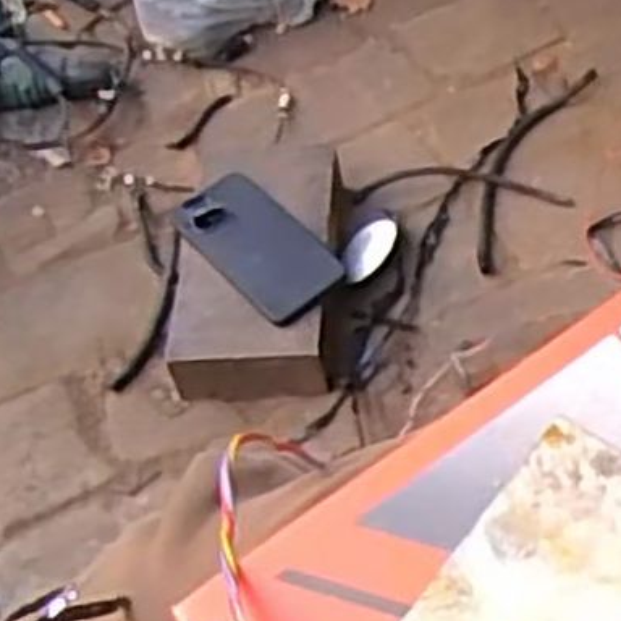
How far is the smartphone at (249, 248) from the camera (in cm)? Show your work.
Edges: (201, 190), (318, 303)
Physical span parallel to the image plane ≈ 12.8 cm
Span in pixels = √((318 - 201)² + (303 - 190)²) = 163 px
Focal length ≈ 1190 px
Depth = focal length × physical span / span in pixels = 1190 × 12.8 / 163 = 93.4 cm
